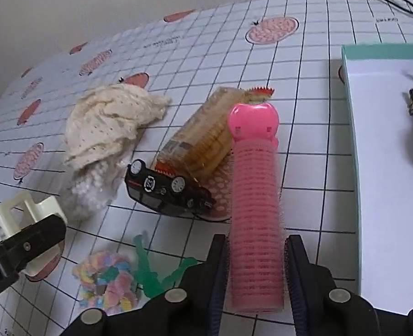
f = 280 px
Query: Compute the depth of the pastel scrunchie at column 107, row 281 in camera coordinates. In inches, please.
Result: Approximately 6.3in.
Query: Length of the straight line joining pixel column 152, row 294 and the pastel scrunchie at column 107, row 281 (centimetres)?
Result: Around 3.0cm, point to point.
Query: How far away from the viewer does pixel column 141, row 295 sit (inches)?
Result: Depth: 6.9in.
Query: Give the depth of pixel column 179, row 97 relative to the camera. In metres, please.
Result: 0.287m or so.
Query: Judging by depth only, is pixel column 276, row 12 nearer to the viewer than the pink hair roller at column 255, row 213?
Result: No
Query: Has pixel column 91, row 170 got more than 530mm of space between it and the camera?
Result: No
